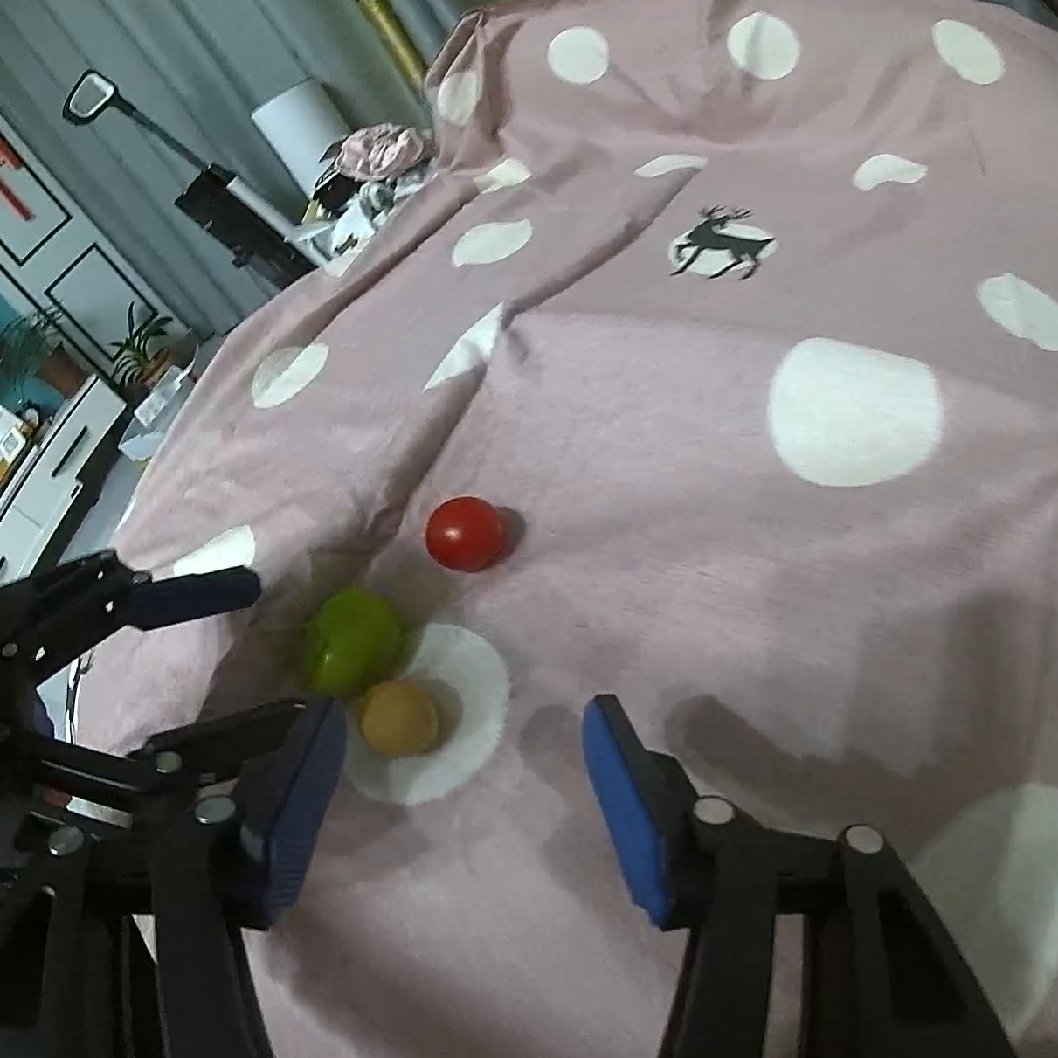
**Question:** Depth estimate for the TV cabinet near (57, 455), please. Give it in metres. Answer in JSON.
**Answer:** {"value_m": 1.494}

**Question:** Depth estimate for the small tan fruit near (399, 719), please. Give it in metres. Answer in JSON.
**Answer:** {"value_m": 0.166}

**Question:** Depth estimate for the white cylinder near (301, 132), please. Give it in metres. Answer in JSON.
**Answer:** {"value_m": 0.780}

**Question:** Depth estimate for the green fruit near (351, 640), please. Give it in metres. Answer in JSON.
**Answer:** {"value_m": 0.183}

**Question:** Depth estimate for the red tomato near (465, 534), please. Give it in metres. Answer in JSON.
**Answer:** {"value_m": 0.195}

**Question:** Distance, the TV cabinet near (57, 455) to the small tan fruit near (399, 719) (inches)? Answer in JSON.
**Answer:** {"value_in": 80.5}

